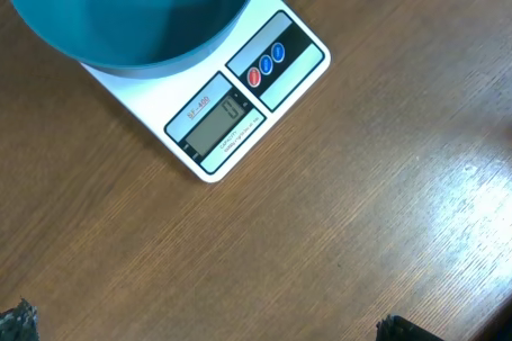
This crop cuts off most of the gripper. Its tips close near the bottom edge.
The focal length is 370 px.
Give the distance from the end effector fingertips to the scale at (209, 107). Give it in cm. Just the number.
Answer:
23.3
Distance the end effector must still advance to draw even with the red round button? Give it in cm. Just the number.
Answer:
24.6
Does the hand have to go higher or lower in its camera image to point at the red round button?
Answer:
up
